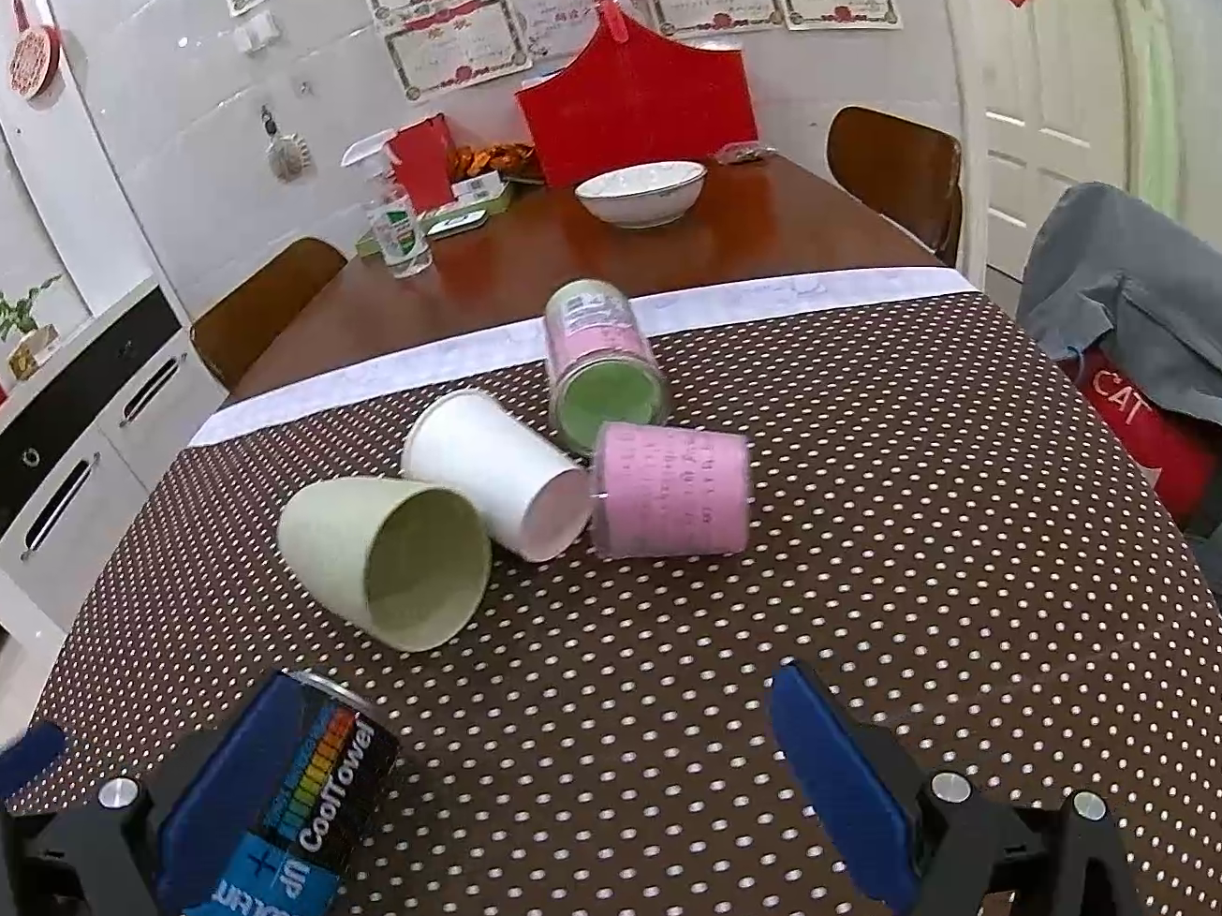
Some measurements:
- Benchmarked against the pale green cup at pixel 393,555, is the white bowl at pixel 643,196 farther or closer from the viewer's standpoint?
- Farther.
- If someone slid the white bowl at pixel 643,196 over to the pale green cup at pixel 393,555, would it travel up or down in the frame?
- Down.
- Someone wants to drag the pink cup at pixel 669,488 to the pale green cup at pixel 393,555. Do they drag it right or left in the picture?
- Left.
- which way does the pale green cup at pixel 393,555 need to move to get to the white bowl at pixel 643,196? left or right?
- Right.
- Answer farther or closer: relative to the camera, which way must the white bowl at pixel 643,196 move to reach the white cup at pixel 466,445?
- Closer.
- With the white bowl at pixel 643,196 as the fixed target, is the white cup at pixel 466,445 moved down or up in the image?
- Up.
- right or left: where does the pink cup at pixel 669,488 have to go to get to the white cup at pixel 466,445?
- Left.
